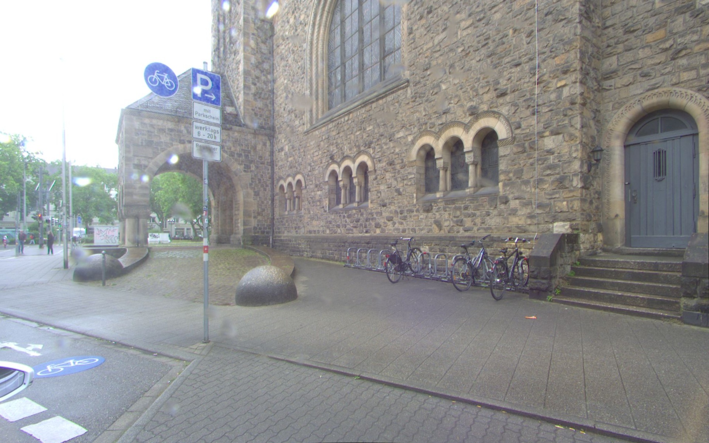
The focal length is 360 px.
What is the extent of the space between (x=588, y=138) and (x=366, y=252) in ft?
24.9

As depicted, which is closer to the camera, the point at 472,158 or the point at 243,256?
the point at 472,158

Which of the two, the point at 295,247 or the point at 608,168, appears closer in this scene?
the point at 608,168

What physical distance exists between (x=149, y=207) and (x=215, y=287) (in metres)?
10.1

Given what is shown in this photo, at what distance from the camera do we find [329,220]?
51.0 feet

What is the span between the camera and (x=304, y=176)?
17.4m

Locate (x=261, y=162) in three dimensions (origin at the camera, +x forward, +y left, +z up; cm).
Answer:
(2012, 519, 352)

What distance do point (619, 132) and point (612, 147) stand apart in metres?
0.32

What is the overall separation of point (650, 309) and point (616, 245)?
2537mm

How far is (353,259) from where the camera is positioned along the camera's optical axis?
1374cm

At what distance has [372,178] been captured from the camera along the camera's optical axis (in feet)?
42.7

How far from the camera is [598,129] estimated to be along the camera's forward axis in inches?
310

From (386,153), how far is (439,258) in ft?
13.8

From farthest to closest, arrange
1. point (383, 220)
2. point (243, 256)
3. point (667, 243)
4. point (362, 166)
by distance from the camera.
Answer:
point (243, 256) → point (362, 166) → point (383, 220) → point (667, 243)

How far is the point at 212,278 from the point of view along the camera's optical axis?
1063cm

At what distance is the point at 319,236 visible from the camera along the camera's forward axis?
1607 centimetres

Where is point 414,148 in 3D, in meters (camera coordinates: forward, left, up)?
(11.31, -1.85, 2.38)

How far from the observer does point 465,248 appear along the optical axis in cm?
823

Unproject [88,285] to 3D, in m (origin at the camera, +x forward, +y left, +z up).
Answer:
(10.07, 7.39, -1.52)

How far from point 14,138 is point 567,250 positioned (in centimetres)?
10901

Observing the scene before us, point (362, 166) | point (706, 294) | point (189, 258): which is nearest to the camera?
point (706, 294)

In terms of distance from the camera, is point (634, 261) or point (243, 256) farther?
point (243, 256)

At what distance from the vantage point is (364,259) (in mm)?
13205
